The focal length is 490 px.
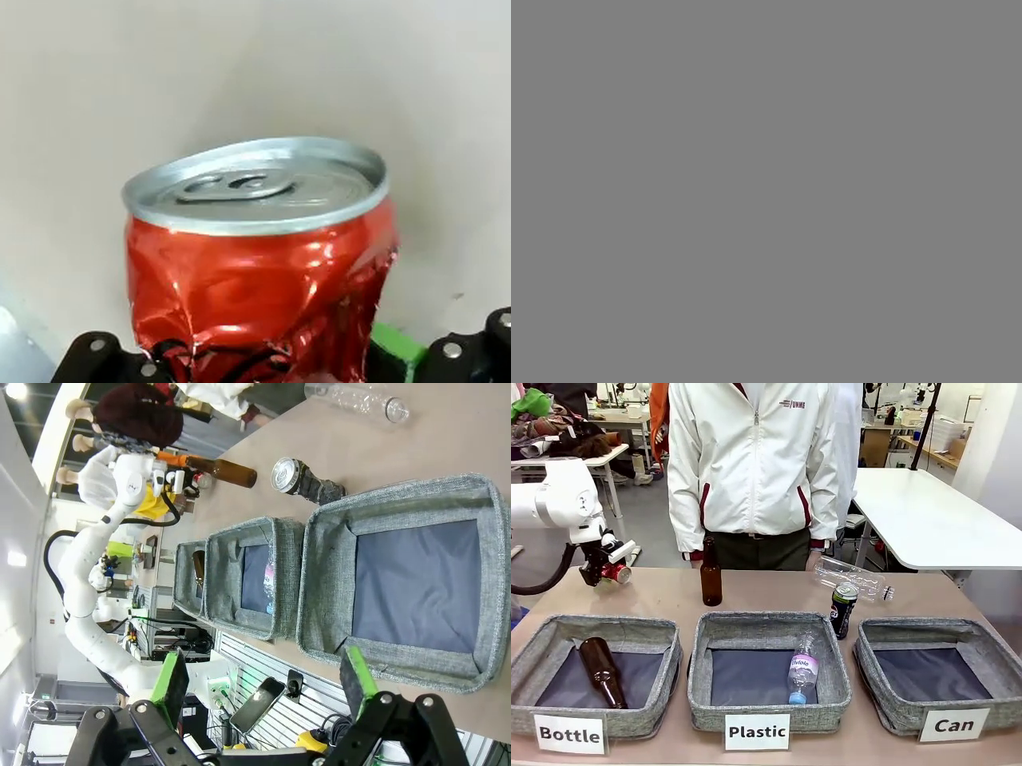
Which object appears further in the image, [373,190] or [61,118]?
[61,118]

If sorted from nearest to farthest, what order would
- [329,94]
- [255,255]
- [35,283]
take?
[255,255] → [329,94] → [35,283]

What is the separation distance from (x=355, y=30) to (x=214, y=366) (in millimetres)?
91

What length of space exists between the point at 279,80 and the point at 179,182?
0.132ft

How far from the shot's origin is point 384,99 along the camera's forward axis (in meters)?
0.131

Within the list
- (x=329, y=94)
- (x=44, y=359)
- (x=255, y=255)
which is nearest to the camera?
(x=255, y=255)

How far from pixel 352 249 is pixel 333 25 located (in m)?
0.061

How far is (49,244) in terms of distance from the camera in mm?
160

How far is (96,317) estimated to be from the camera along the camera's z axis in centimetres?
17.2

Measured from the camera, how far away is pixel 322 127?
5.33 inches

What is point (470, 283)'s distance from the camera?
153mm

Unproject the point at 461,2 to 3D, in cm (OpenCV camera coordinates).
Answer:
(5.7, -5.0, 11.8)

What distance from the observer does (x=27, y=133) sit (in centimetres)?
14.4

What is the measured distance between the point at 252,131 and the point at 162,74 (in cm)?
3.0

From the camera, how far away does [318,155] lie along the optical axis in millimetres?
128

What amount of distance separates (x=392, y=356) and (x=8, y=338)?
5.257ft

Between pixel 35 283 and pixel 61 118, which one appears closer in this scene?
pixel 61 118

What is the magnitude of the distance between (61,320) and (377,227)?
12.9 centimetres

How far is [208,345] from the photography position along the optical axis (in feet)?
0.326

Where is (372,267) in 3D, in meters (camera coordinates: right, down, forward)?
(0.027, 0.017, 0.108)

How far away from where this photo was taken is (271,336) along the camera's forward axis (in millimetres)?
98

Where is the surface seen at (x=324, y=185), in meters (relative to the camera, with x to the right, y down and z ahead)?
(0.016, -0.001, 0.113)
